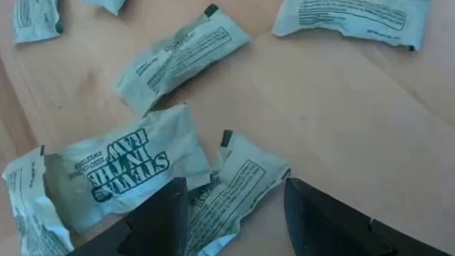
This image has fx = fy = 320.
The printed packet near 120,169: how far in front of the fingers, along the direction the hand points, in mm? Estimated 5 mm.
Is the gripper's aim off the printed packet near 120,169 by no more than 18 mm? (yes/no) No
